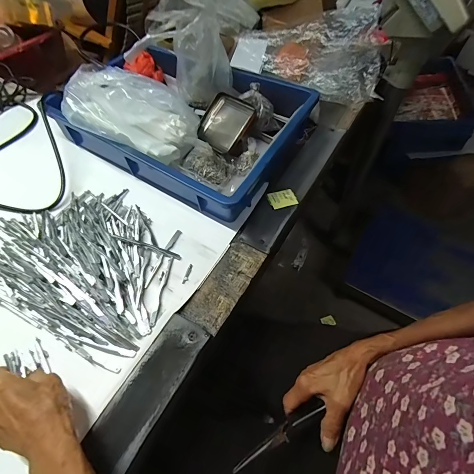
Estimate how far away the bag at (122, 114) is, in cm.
50.6
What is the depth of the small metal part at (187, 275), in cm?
43.0
